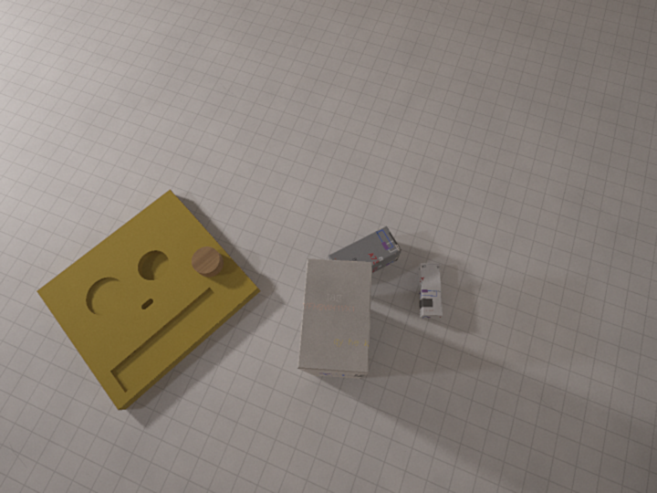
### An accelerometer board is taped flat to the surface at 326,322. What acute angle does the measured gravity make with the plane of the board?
90°.

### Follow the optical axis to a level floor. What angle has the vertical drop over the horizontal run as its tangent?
70°.

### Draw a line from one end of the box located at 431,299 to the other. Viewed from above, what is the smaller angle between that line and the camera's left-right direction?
88°.

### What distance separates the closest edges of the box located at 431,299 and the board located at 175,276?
6.6 inches.

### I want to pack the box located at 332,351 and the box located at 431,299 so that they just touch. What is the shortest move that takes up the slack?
2.4 inches.

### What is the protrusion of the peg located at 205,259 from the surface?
0.6 inches.

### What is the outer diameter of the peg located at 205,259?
1.1 inches.

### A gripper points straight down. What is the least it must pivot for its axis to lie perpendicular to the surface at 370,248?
0°.

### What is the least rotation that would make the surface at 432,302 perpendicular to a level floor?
90°.

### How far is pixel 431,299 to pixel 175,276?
10.4 inches.

